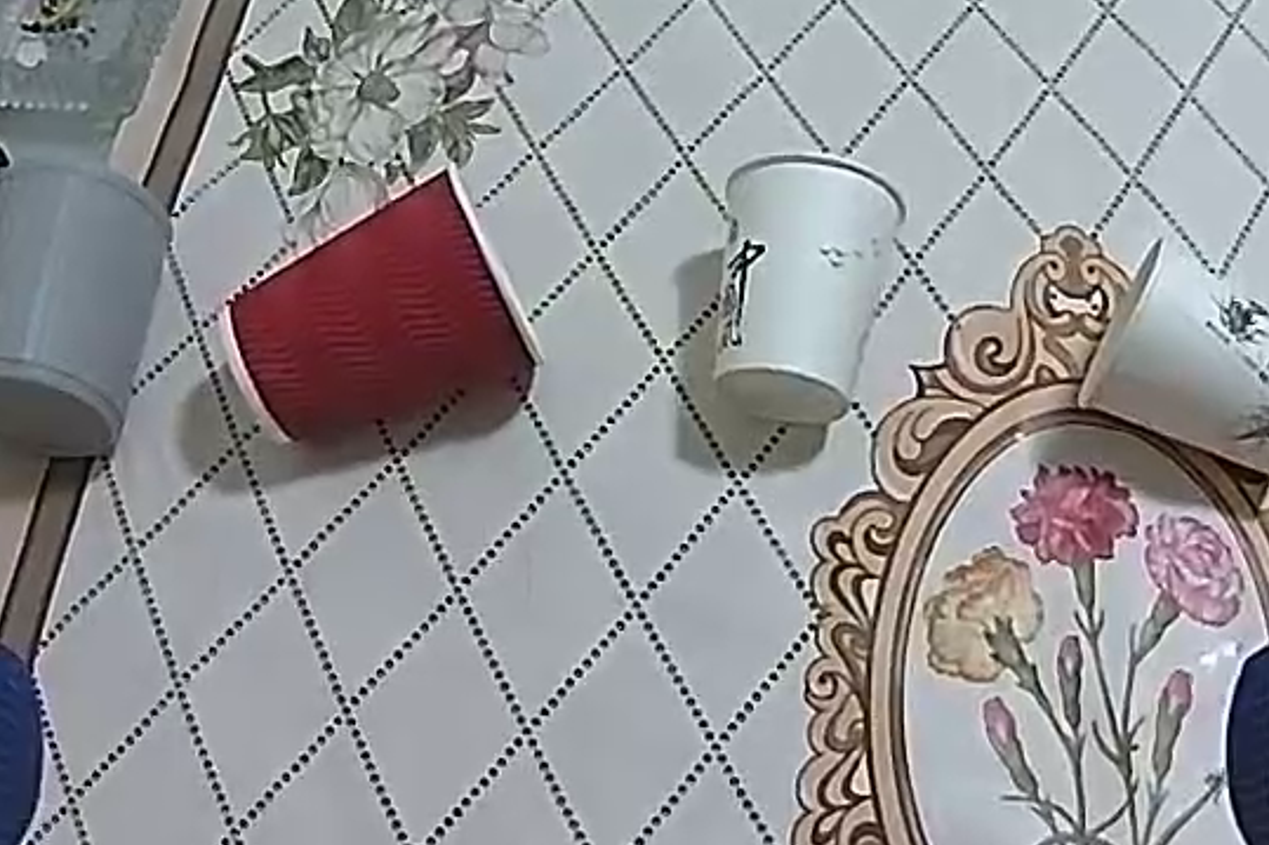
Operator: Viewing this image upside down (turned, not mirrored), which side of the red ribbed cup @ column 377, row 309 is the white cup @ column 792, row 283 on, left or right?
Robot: Left.
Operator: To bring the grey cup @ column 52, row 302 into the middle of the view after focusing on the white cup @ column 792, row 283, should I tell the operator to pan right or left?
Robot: Left.
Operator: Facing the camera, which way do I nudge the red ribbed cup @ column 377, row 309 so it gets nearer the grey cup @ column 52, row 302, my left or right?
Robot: Right.
